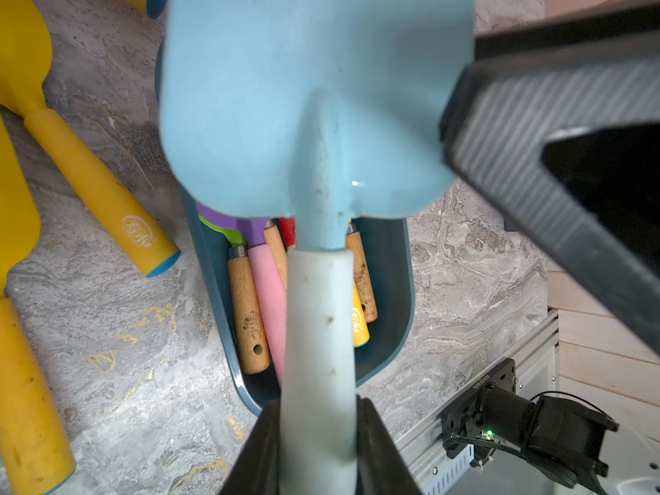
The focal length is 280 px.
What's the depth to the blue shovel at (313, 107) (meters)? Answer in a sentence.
The range from the camera to the blue shovel at (313, 107) is 0.065m.

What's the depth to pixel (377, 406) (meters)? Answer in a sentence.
The range from the camera to pixel (377, 406) is 0.320m.

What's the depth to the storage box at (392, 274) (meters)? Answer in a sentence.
The range from the camera to the storage box at (392, 274) is 0.253m.

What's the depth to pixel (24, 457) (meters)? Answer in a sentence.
The range from the camera to pixel (24, 457) is 0.134m.

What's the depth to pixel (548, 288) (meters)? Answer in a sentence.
The range from the camera to pixel (548, 288) is 0.619m.

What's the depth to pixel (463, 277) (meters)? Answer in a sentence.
The range from the camera to pixel (463, 277) is 0.406m.

